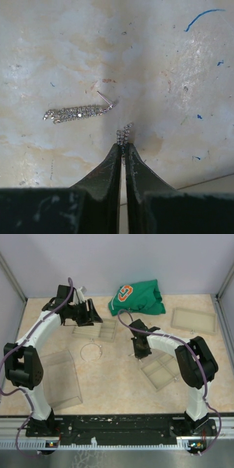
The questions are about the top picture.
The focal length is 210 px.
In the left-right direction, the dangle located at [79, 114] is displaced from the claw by 3.0 centimeters left.
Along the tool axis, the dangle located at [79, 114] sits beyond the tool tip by 1.1 centimeters.
